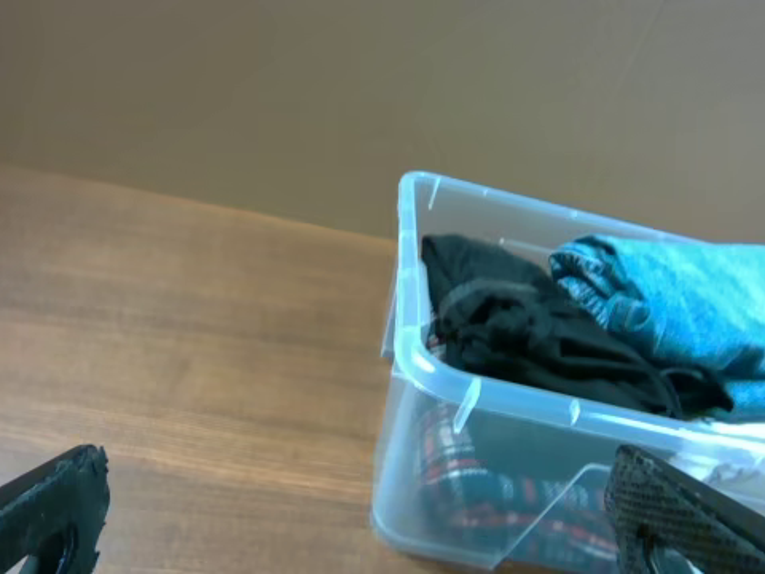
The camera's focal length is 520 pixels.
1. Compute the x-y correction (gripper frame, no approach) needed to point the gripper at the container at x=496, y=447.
60 millimeters right, 90 millimeters down.
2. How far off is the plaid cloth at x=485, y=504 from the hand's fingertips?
182 millimeters.
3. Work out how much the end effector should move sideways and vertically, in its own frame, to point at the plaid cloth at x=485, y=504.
61 millimeters right, 133 millimeters down.
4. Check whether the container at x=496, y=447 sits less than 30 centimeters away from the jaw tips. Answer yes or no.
Yes.
